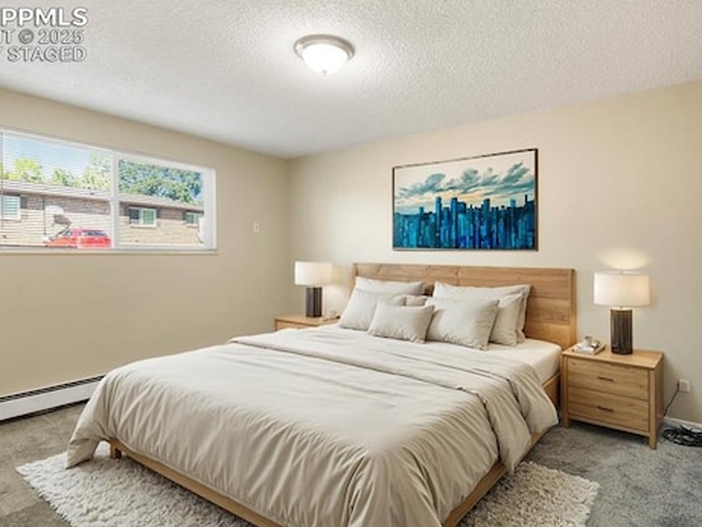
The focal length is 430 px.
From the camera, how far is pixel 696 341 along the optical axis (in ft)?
8.98

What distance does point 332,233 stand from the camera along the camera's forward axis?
16.2ft

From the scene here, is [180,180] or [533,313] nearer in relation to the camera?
[533,313]

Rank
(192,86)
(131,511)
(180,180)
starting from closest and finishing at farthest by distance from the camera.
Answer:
1. (131,511)
2. (192,86)
3. (180,180)

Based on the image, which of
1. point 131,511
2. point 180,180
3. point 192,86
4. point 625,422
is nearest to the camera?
point 131,511

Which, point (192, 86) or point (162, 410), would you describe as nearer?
point (162, 410)

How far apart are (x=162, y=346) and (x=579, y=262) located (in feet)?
12.5

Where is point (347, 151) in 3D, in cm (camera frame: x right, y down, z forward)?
(-2, -125, 477)

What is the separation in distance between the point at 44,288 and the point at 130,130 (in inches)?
59.9

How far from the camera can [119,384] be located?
2.48 meters

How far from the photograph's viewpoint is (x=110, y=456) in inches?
104

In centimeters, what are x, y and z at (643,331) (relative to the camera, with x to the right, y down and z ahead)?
(215, 50, 296)

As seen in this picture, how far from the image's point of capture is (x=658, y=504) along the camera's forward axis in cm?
196

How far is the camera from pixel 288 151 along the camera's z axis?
16.3 ft

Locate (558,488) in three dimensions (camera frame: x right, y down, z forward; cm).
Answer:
(108, 116, 212)

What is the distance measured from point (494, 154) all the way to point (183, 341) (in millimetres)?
3476

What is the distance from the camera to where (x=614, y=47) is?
7.70 feet

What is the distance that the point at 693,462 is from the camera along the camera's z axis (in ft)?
7.66

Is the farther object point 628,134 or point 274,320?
point 274,320

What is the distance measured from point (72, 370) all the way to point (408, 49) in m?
3.56

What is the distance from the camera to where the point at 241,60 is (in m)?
2.68

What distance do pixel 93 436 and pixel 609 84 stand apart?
13.0 feet

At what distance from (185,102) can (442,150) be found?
2241 mm
